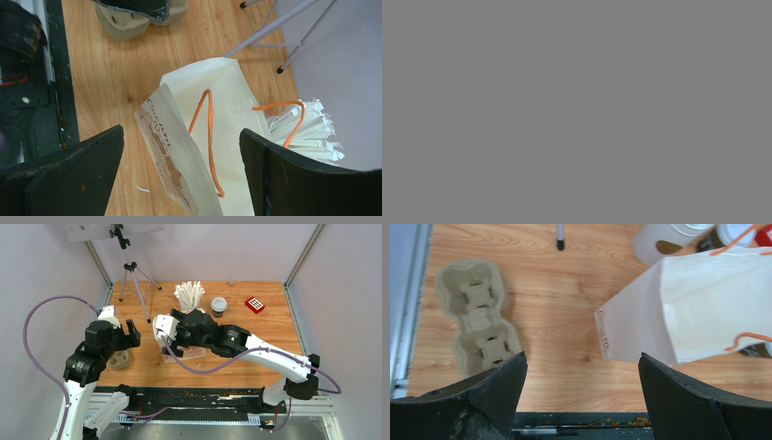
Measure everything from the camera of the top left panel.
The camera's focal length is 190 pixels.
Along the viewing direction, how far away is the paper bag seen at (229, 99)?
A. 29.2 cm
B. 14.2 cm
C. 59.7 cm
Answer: A.
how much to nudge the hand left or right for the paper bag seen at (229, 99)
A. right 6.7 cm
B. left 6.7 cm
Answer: A.
